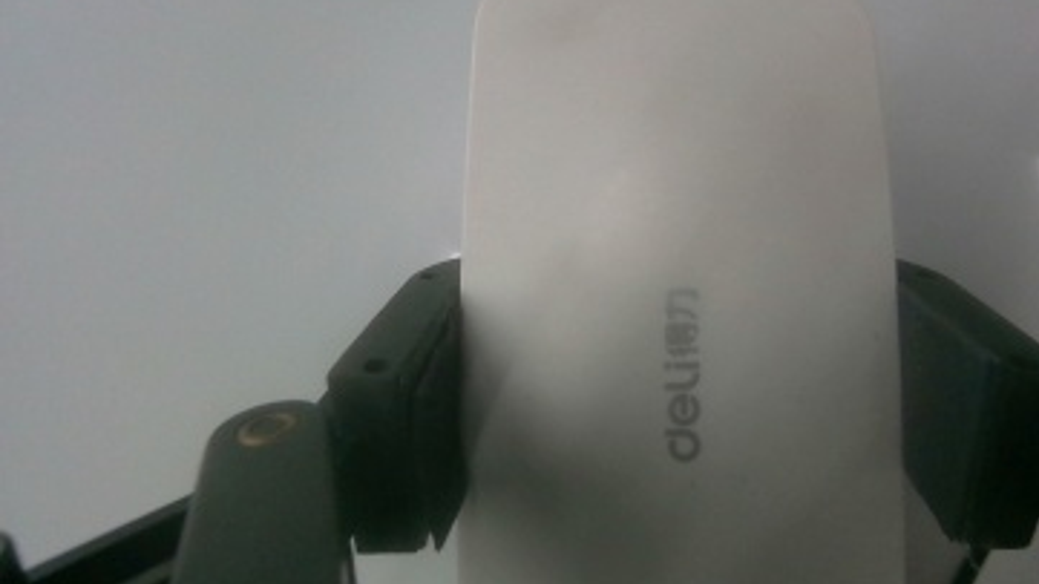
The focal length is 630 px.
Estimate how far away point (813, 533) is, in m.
0.083
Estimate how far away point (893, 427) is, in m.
0.086
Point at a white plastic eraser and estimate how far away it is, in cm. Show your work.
Position in the image: (677, 274)
Edges: (461, 279), (893, 279)
Size in the image = 893 − 461 = 432 px
Actual size ≈ 6.1 cm
Distance from the camera = focal length × actual size ÷ size in the image = 630 × 6.1 ÷ 432 = 8.9 cm
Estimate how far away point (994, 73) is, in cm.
12.1
